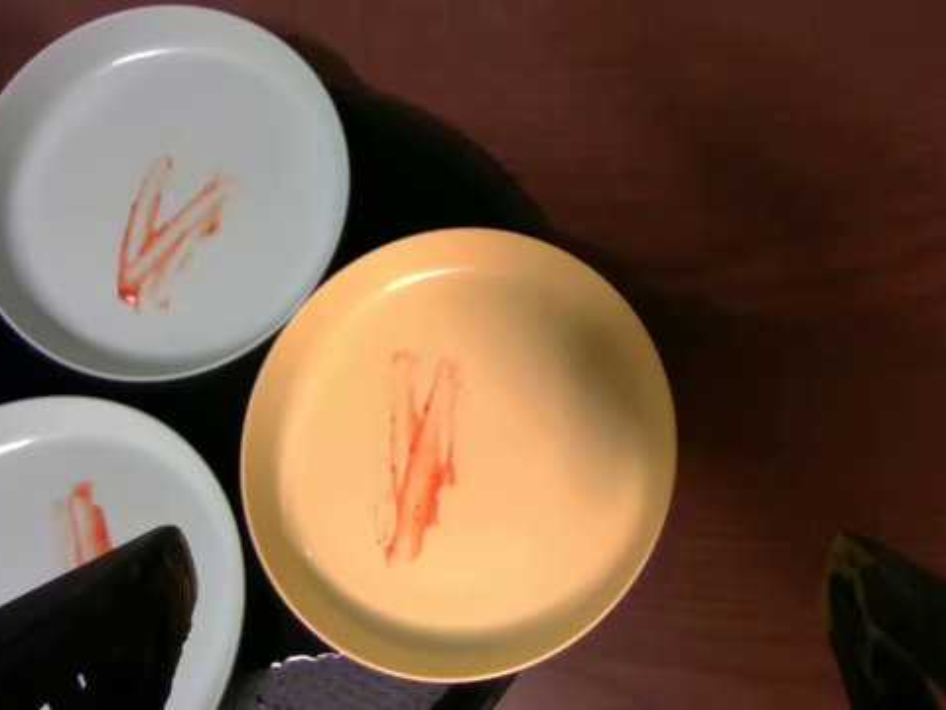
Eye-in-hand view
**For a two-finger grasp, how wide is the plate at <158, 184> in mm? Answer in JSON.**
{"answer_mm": 183}

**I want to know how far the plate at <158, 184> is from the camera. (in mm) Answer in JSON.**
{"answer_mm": 315}

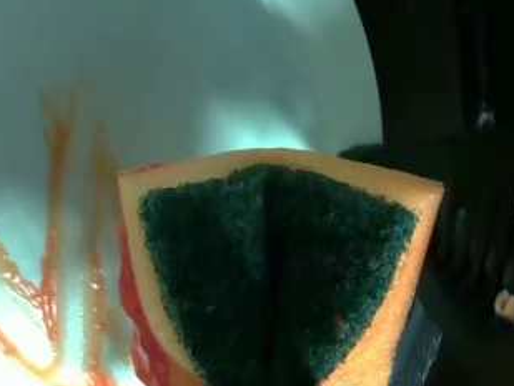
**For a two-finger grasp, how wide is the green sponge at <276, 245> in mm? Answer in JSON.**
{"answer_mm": 36}

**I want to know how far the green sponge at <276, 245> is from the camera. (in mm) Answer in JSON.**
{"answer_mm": 81}

